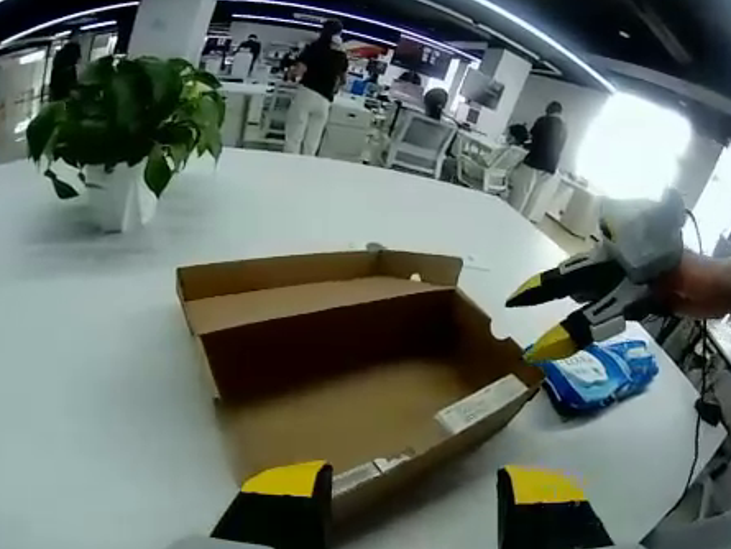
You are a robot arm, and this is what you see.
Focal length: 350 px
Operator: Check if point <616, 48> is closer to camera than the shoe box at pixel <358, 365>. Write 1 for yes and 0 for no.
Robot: 0
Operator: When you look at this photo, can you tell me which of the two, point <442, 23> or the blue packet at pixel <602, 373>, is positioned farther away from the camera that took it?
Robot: Point <442, 23>.
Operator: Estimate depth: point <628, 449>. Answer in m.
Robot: Approximately 0.3 metres.
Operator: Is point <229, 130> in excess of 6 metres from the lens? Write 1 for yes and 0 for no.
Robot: 0
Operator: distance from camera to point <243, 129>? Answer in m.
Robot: Approximately 2.9 metres.
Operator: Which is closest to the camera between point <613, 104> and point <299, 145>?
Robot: Point <299, 145>.
